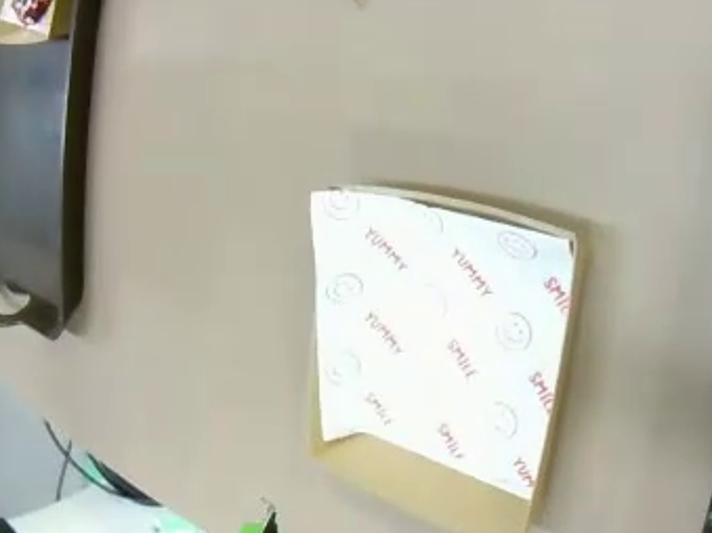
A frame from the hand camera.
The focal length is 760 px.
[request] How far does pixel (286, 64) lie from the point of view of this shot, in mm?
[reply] 408mm
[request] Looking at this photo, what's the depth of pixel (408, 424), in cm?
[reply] 37.1cm
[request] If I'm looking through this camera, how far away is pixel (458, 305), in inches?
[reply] 13.4in
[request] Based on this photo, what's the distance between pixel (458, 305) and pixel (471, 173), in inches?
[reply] 2.4in
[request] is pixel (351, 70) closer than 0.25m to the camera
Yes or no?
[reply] no
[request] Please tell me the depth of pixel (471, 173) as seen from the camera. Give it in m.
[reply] 0.337m
